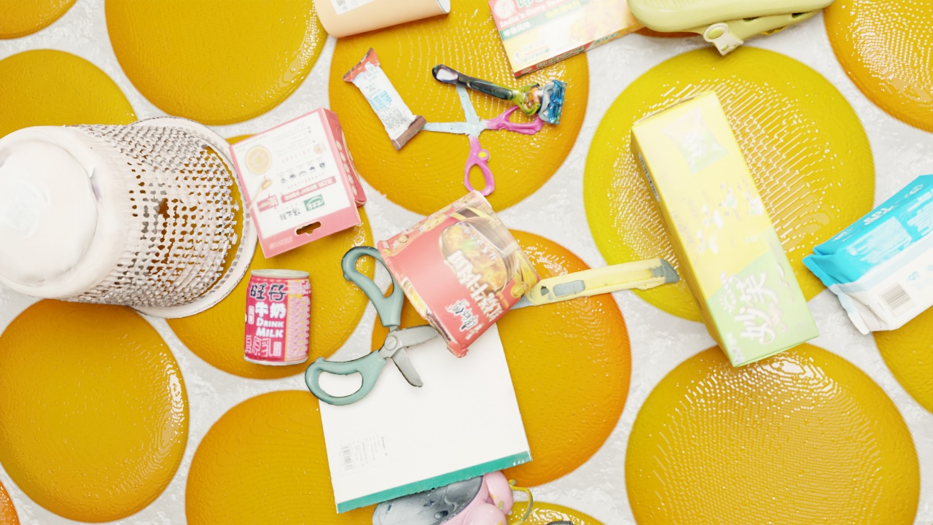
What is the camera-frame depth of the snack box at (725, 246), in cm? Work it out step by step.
Edges: (666, 108), (772, 355)
Physical span across the view: about 23.4 cm
Span in pixels = sqrt((772 - 666)^2 + (355 - 108)^2) = 269 px
Focal length: about 670 px
Depth = focal length * physical span / span in pixels = 670 * 23.4 / 269 = 58.3 cm
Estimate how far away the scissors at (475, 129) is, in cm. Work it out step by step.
Edges: (518, 109), (463, 182)
Physical span across the view: about 9.4 cm
Span in pixels = sqrt((518 - 463)^2 + (182 - 109)^2) = 91 px
Depth = focal length * physical span / span in pixels = 670 * 9.4 / 91 = 69.2 cm
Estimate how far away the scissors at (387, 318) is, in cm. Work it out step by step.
Edges: (376, 248), (326, 403)
Physical span across the view: about 16.8 cm
Span in pixels = sqrt((376 - 326)^2 + (403 - 248)^2) = 163 px
Depth = focal length * physical span / span in pixels = 670 * 16.8 / 163 = 69.1 cm
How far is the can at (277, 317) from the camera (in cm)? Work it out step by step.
Edges: (277, 269), (277, 365)
Physical span across the view: about 10.1 cm
Span in pixels = 365 - 269 = 96 px
Depth = focal length * physical span / span in pixels = 670 * 10.1 / 96 = 70.5 cm
